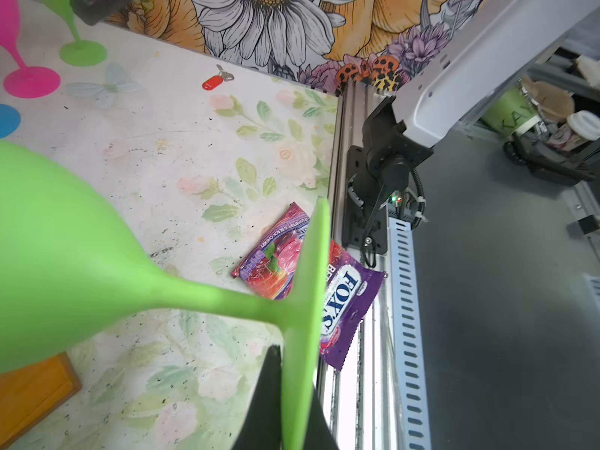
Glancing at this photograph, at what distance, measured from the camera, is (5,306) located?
6.2 centimetres

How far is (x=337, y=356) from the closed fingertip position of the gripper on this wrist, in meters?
0.228

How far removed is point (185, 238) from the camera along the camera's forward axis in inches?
13.29

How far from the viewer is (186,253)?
32.9cm

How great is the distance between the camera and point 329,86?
63.3 centimetres

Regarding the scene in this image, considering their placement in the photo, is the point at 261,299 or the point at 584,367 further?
the point at 584,367

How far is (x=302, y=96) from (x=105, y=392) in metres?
0.544

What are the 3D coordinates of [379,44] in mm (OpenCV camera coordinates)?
(171, -366, 548)

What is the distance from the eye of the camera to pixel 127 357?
0.265 m

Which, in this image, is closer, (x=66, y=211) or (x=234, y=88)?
(x=66, y=211)

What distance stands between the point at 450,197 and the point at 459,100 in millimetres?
279

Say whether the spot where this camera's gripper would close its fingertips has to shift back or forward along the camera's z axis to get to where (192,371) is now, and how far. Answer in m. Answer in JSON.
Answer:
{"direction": "forward", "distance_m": 0.177}

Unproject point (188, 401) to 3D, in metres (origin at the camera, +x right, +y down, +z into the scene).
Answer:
(-0.116, 0.172, 0.261)

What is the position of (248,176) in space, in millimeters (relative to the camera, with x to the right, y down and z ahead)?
(-86, -74, 408)

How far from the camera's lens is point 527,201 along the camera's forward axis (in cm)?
54.3

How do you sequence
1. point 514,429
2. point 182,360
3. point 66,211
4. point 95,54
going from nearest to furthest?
point 66,211
point 182,360
point 514,429
point 95,54

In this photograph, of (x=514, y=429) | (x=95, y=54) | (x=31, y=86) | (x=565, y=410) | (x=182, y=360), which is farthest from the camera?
(x=95, y=54)

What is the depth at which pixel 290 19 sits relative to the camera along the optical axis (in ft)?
1.733

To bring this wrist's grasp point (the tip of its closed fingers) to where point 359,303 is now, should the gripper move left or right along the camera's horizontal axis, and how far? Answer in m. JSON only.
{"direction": "right", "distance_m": 0.081}

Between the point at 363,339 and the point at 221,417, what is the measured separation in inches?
7.23

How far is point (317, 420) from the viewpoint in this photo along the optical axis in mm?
65

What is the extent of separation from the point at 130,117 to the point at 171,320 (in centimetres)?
32.7

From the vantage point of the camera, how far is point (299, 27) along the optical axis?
1.766ft

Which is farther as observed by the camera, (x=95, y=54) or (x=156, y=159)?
(x=95, y=54)

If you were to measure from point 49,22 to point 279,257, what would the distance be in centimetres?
63.8

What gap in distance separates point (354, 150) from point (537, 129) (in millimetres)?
469

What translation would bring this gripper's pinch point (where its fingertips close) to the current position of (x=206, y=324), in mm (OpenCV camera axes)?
(-106, 62, 201)
